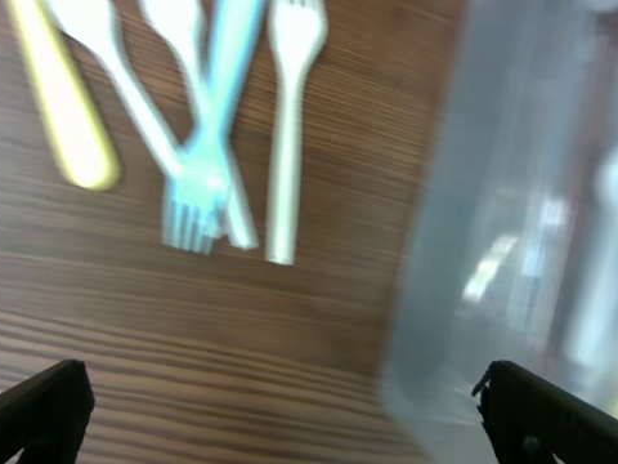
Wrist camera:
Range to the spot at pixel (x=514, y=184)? Around 27.7 cm
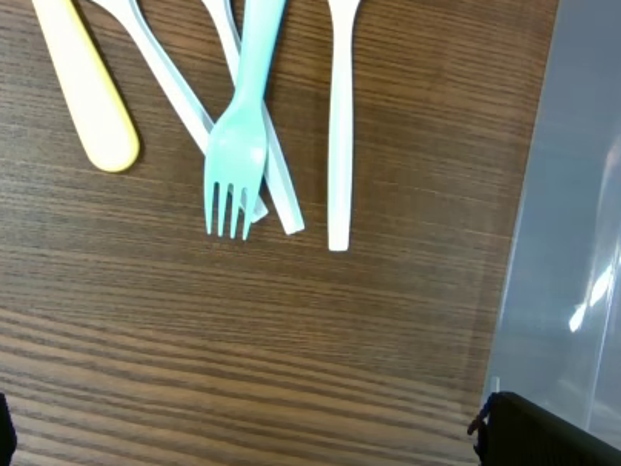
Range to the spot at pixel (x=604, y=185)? Around 25.4 cm
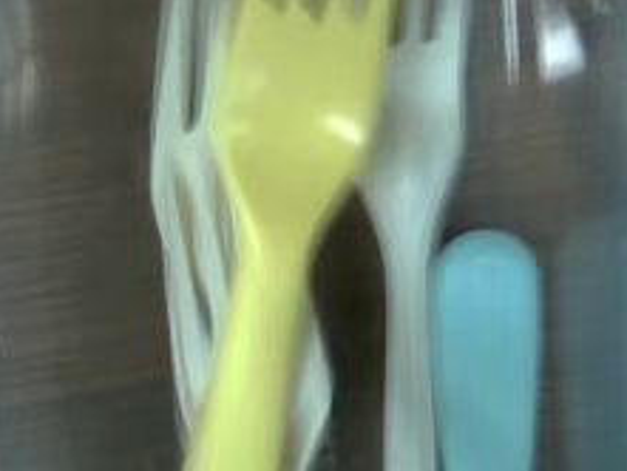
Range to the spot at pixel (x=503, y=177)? Around 19.1 cm
